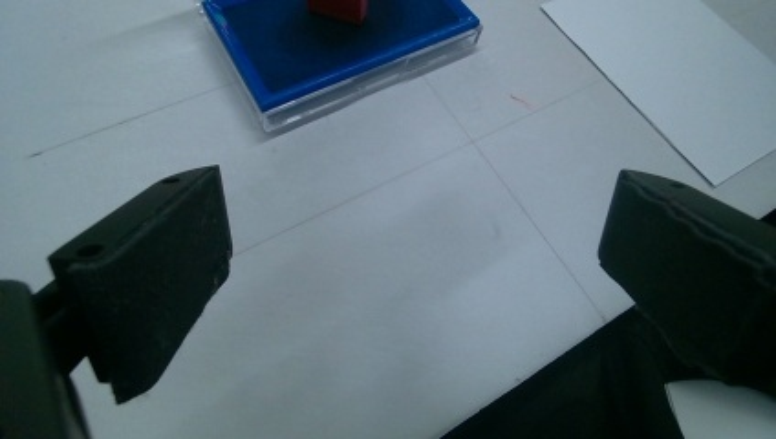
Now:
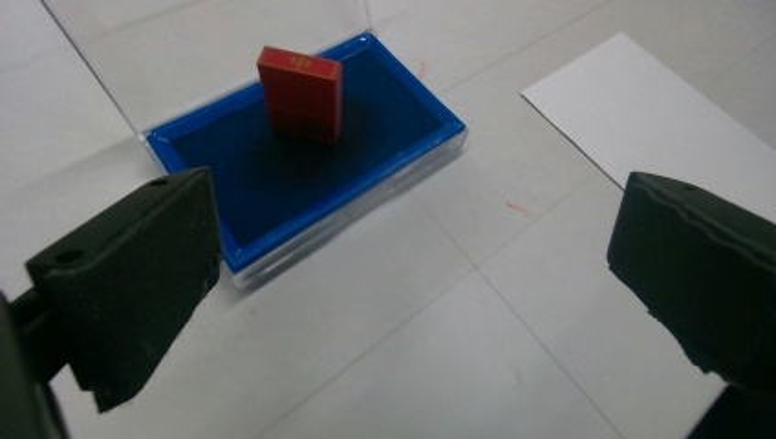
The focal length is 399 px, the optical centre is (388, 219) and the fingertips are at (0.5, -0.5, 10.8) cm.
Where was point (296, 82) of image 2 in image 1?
out of view
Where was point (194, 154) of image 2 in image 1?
[239, 20]
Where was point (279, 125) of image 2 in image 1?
[314, 4]
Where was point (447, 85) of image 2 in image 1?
out of view
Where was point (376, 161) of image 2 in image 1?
[393, 42]
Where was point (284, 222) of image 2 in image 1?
[309, 78]
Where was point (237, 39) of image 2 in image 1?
out of view
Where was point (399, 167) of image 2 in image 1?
[414, 50]
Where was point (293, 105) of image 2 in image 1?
out of view
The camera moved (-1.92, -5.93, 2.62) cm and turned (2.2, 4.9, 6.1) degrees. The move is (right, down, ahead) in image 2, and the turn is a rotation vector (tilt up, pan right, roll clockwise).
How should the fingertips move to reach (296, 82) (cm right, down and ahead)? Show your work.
Same point in image 1: out of view, so can't triangulate
Depth ≈ 16.4 cm
Right of the camera = (x - centre x) * depth / focal length = (296 - 388) * 16.4 / 399 = -3.8 cm
Down from the camera = (y - centre y) * depth / focal length = (82 - 219) * 16.4 / 399 = -5.6 cm
From the fingertips = (right, down, depth) - fingertips = (-3.8, -5.6, 16.4) - (0.5, -0.5, 10.8) = (-4.3, -5.1, 5.6) cm
Would closing now pinch that exact spot? no
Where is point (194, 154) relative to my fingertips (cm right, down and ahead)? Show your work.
Same point in image 1: (239, 20)
Lens distortion: small
Corrected for the turn = (239, 20) rotated by (-2.2, -4.9, -6.1) degrees = (182, 51)
Disparity in y = 51 - 154 = -103 px
Pixels from centre = 51 - 219 = -168 px
Depth = (focal length * move down - pixels from centre * move ahead) / disparity = (399 * (-5.93) - (-168) * 2.62) / (-103) = (-2366.07 - (-440.16)) / (-103) = -1925.91 / (-103) = 18.7 cm
Right of the camera = (x - centre x) * depth / focal length = (194 - 388) * 18.7 / 399 = -9.1 cm
Down from the camera = (y - centre y) * depth / focal length = (154 - 219) * 18.7 / 399 = -3.0 cm
From the fingertips = (right, down, depth) - fingertips = (-9.1, -3.0, 18.7) - (0.5, -0.5, 10.8) = (-9.6, -2.5, 7.9) cm
Would closing now pinch that exact spot? no
